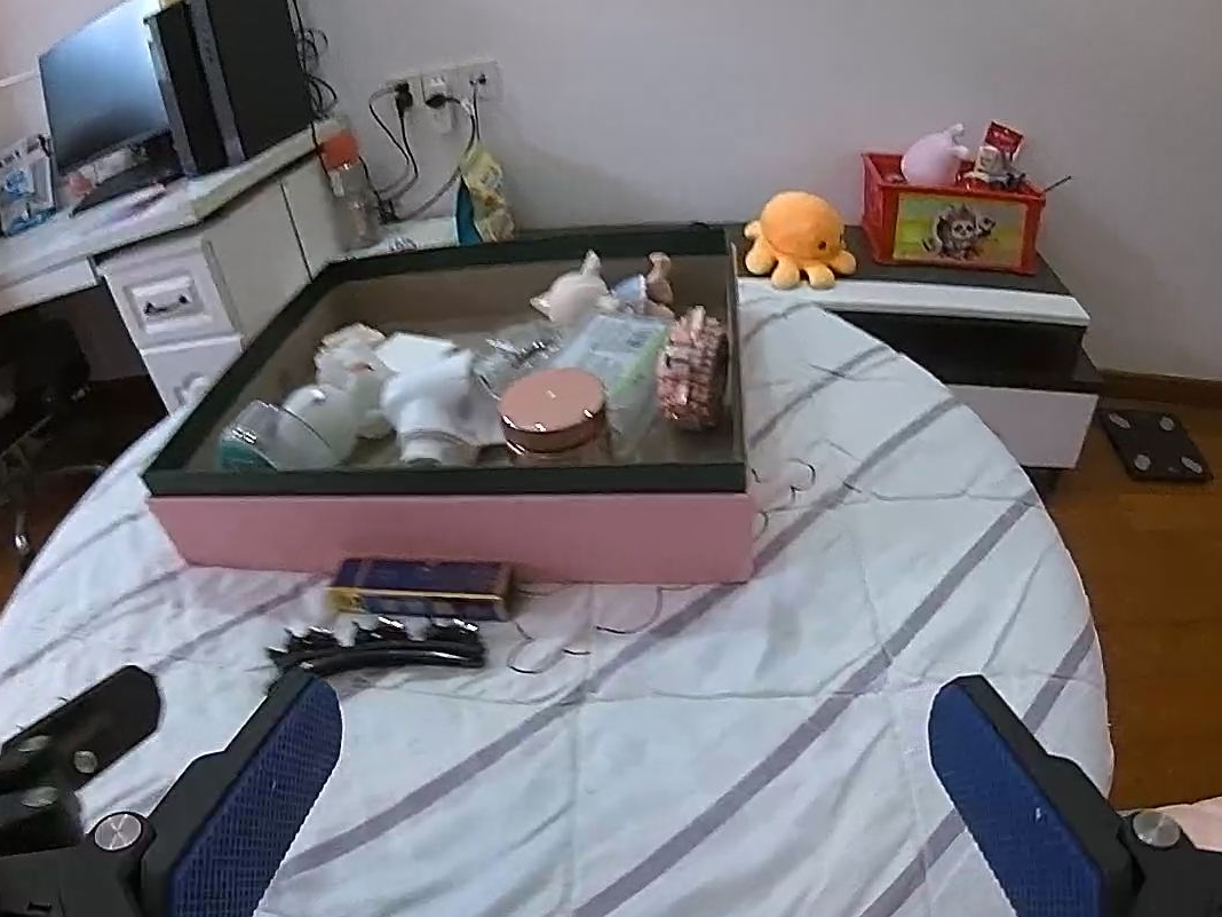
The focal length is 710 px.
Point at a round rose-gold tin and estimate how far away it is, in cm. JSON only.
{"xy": [555, 414], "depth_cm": 27.9}
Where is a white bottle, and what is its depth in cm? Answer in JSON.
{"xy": [427, 409], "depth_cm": 31.4}
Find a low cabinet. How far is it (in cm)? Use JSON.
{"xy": [965, 340], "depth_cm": 111.1}
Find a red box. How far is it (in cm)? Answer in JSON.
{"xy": [953, 226], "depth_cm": 112.1}
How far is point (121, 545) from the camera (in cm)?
32.2
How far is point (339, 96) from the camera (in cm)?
129.2
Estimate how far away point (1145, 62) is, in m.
0.975
